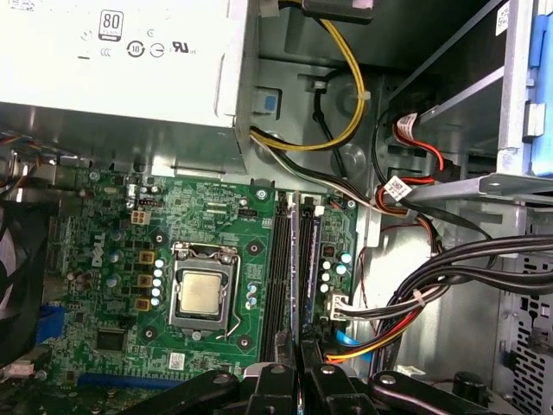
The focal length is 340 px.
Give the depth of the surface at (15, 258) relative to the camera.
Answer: ~8.0 in
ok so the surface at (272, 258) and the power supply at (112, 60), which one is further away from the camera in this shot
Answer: the surface at (272, 258)
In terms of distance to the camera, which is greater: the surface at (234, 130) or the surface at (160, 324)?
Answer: the surface at (160, 324)
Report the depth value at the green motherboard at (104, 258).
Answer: ~10.5 in
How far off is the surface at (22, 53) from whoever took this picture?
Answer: ~5.1 in
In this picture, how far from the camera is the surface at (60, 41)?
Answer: ~5.1 in
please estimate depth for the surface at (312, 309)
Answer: ~10.3 in
